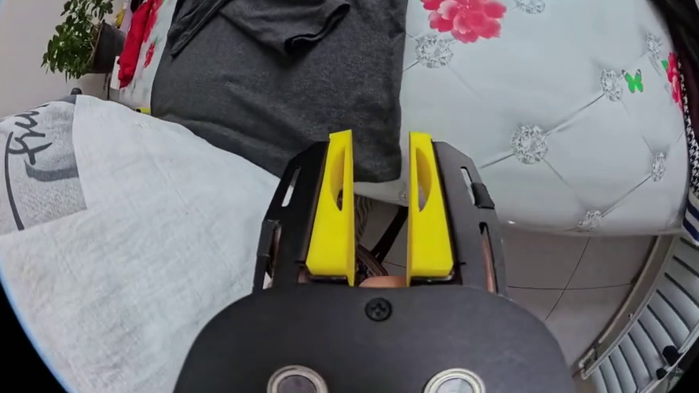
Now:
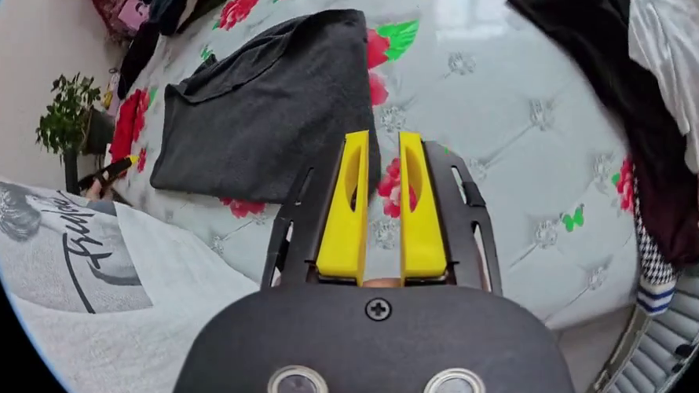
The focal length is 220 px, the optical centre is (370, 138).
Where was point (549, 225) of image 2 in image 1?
[613, 77]
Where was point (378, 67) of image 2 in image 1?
out of view
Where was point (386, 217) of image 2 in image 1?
[434, 31]
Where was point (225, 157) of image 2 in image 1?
[242, 4]
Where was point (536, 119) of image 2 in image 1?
out of view
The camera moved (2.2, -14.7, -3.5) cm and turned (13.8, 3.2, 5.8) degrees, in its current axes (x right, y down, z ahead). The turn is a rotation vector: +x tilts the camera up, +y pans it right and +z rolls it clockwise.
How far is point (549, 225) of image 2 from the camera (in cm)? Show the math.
Same point in image 1: (613, 77)
Lens distortion: too large to triangulate
Estimated depth ≈ 19.2 cm
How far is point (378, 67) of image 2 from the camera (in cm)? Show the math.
Same point in image 1: out of view, so can't triangulate
Estimated depth ≈ 28.7 cm
